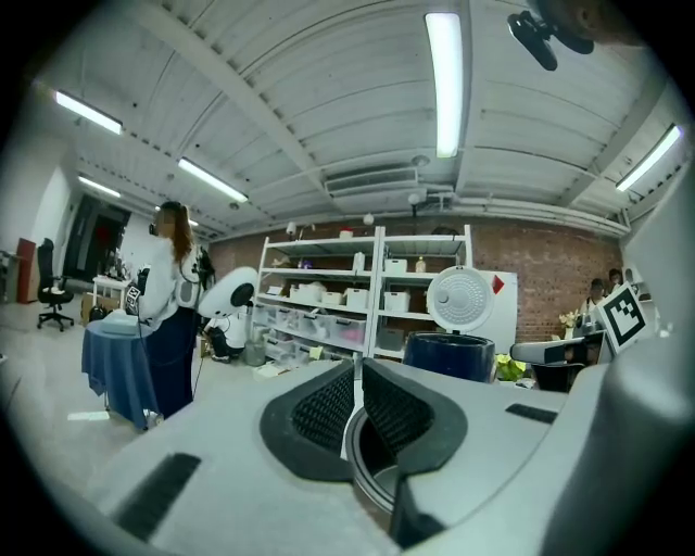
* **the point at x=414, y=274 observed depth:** 165 cm
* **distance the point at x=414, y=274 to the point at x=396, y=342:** 74 cm
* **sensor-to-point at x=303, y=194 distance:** 272 cm
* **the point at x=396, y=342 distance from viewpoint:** 161 cm
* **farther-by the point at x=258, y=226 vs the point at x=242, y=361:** 172 cm
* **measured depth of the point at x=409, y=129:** 132 cm
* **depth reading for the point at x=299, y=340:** 203 cm
